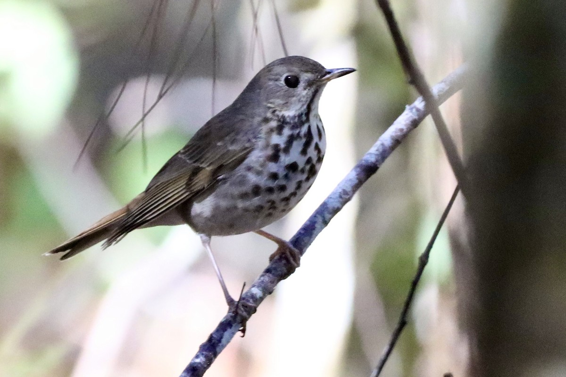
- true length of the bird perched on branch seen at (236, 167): 15.5 cm
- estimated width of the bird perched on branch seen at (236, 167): 7.2 cm
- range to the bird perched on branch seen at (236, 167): 34.5 cm
